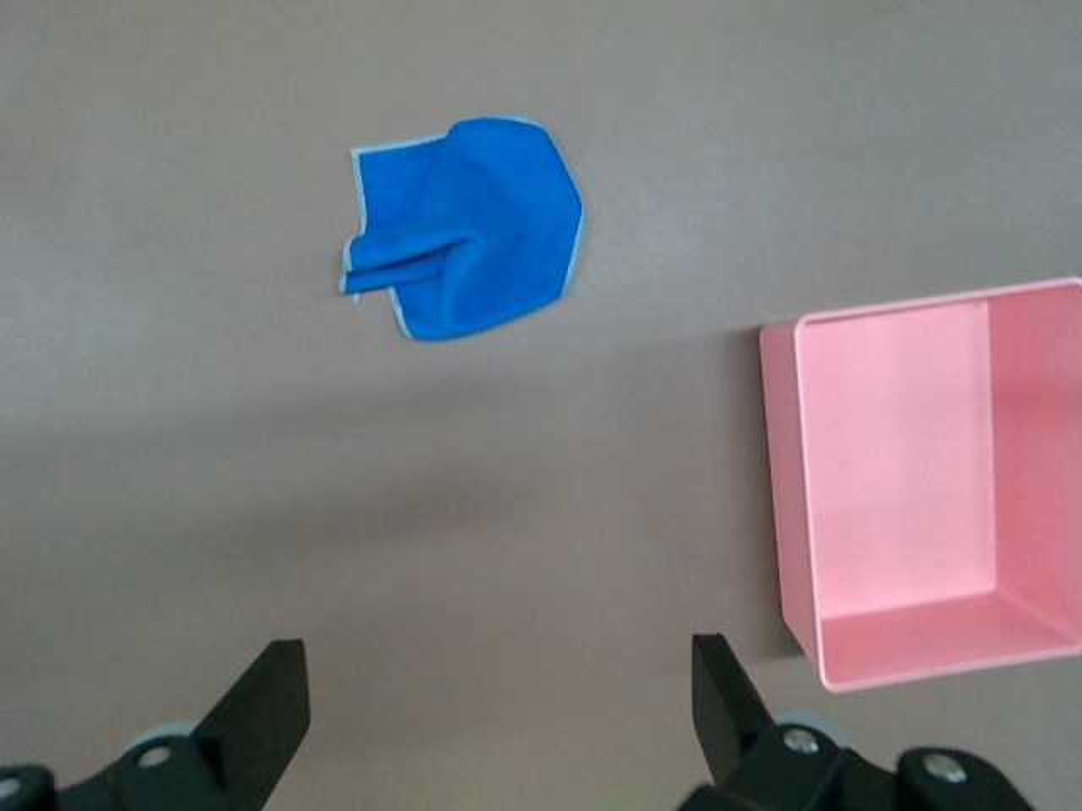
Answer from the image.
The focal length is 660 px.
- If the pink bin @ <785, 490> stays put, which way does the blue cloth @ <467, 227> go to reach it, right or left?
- Right.
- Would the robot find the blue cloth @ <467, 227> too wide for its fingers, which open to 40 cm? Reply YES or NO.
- NO.
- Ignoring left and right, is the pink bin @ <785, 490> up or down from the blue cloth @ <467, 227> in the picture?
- Down.
